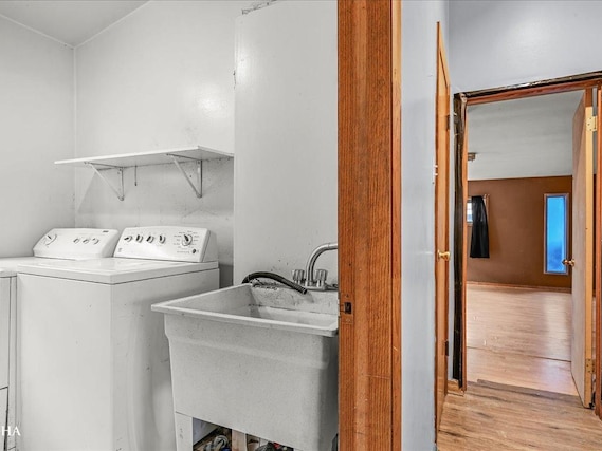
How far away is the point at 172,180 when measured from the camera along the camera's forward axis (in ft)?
7.70

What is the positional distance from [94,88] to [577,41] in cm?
307

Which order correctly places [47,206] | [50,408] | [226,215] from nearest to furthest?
[50,408], [226,215], [47,206]

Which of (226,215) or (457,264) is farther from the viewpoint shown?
(457,264)

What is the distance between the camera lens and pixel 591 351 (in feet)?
7.63

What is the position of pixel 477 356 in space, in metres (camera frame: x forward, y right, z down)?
(3.33, 1.49, 1.11)

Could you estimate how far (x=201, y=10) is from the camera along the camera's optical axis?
88.3 inches

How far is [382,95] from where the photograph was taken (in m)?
0.68

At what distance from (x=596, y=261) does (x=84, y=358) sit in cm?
269

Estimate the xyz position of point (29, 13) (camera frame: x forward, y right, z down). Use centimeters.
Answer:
(238, -171, -134)

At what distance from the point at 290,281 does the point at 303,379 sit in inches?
25.0

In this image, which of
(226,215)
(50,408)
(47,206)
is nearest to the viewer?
(50,408)

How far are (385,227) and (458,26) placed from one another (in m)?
2.48

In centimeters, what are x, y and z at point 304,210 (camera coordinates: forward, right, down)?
(178, 1, -7)

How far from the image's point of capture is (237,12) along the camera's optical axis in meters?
2.13

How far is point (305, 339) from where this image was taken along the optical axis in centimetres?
107

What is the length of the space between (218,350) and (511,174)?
7.67 metres

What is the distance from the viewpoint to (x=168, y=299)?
1731mm

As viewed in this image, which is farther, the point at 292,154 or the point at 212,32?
the point at 212,32

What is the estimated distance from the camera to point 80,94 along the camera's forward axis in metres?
2.76

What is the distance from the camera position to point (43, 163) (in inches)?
102

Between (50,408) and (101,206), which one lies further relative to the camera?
(101,206)

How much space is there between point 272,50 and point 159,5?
1072mm
